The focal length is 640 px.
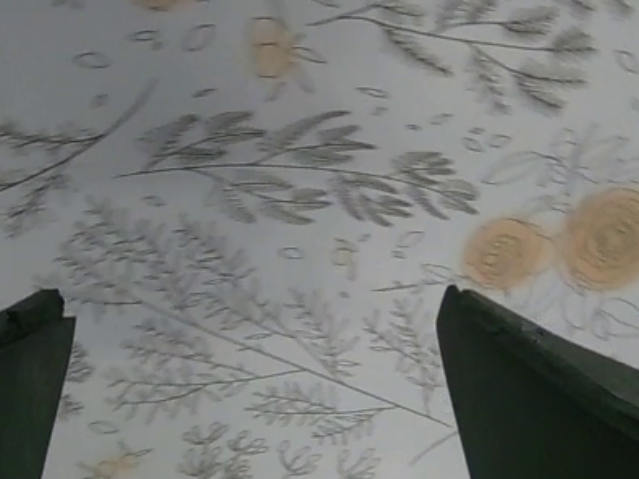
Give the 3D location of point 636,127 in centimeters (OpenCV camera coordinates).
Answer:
(10.2, -3.6, 21.4)

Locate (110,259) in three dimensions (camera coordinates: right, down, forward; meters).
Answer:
(-0.064, 0.006, 0.191)

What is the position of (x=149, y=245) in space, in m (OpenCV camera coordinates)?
(-0.052, 0.002, 0.192)

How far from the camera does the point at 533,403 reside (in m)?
0.098

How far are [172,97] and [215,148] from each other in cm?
1.9

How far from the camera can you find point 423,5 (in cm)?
18.4

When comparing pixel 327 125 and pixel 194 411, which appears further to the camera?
pixel 194 411

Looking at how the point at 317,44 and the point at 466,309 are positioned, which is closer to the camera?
the point at 466,309

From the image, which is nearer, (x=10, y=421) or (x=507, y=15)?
(x=10, y=421)

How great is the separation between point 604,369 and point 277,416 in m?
0.148

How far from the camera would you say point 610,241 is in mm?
228

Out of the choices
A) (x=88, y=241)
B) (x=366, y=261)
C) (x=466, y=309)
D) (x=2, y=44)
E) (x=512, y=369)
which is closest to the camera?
(x=512, y=369)

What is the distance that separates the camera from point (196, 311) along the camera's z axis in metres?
0.203

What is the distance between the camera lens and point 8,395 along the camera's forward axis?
11.1 centimetres

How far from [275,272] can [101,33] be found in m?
0.089

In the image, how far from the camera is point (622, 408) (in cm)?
7.7

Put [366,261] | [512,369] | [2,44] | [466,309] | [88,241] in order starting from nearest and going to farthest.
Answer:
1. [512,369]
2. [466,309]
3. [2,44]
4. [88,241]
5. [366,261]

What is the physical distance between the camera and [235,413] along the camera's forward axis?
0.723 ft

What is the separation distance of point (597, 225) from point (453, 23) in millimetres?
88

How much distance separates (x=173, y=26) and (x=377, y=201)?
81 mm

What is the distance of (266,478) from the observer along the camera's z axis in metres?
0.233

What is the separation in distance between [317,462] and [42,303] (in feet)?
0.453

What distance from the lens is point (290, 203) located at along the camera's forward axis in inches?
7.76
